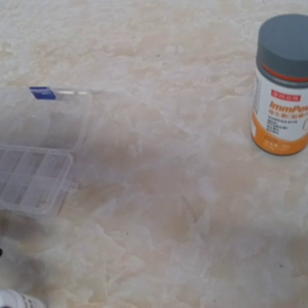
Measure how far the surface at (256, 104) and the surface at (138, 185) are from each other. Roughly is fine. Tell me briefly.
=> About 12 cm apart.
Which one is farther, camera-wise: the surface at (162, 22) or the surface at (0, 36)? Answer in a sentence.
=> The farther one is the surface at (0, 36).
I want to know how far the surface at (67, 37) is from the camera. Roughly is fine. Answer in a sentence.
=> The camera is 43 cm from the surface at (67, 37).
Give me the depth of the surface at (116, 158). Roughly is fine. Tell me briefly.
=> About 30 cm from the camera.
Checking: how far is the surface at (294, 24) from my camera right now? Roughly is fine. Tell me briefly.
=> Estimated at 20 cm.
